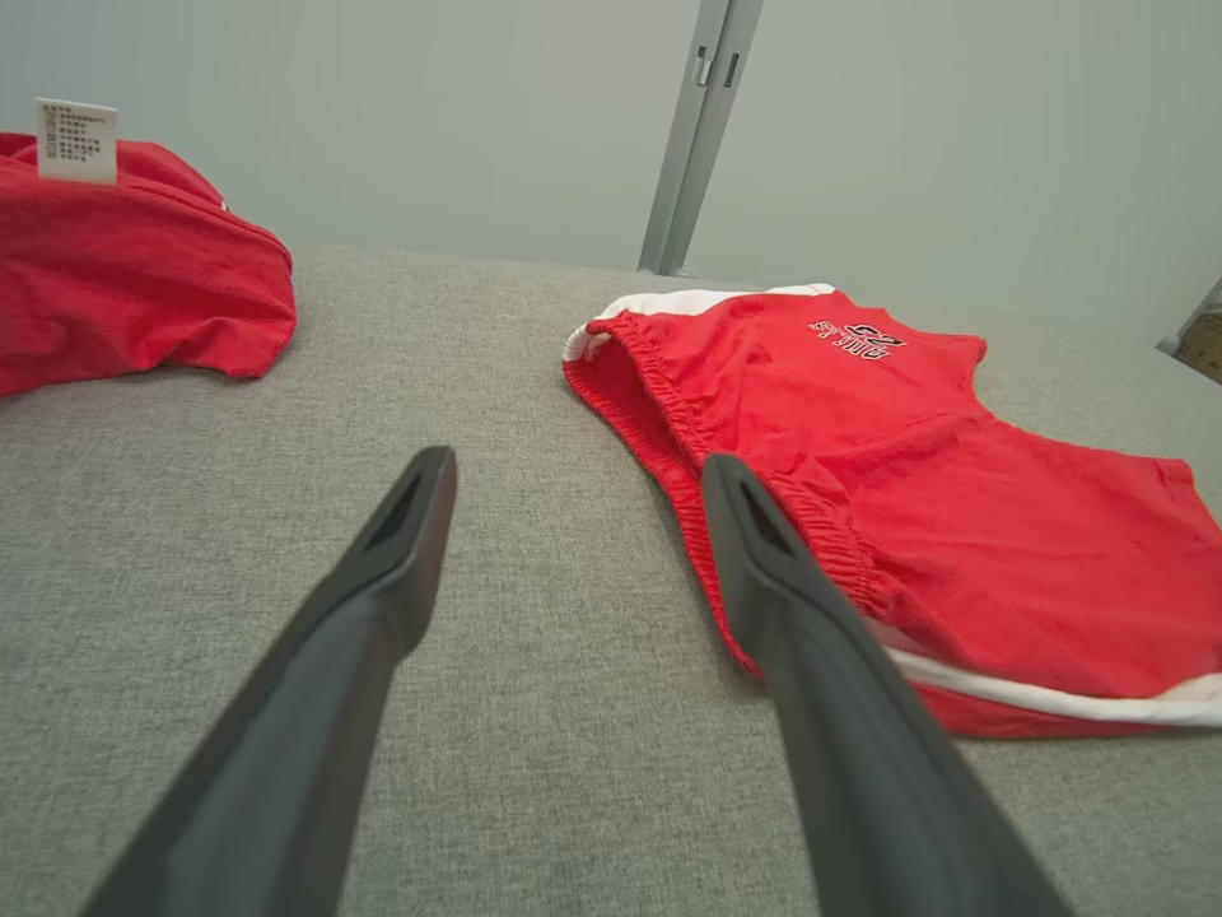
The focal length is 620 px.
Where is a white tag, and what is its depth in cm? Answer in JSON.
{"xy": [77, 131], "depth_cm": 21.6}
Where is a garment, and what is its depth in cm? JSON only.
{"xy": [19, 282], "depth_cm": 22.4}
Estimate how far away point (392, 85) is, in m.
0.617
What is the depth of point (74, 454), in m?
0.226
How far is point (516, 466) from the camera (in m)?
0.256
